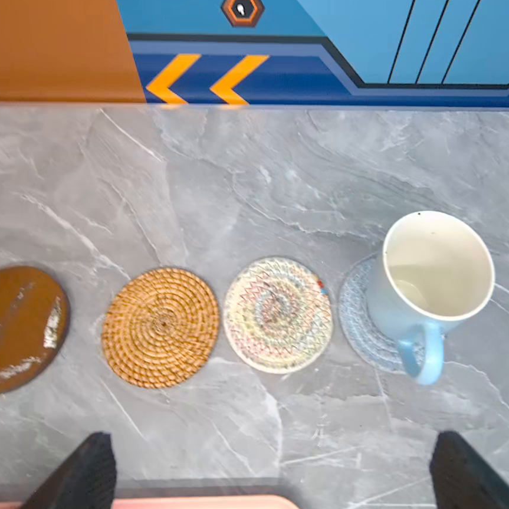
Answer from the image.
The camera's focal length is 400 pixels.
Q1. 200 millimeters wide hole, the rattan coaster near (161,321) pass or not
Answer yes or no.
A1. yes

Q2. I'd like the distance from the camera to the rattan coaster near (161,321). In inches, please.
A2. approx. 14.7 inches

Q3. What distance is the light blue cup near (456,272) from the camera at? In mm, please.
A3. approx. 337 millimeters

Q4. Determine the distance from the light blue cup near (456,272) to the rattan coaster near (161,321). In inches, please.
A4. approx. 10.5 inches

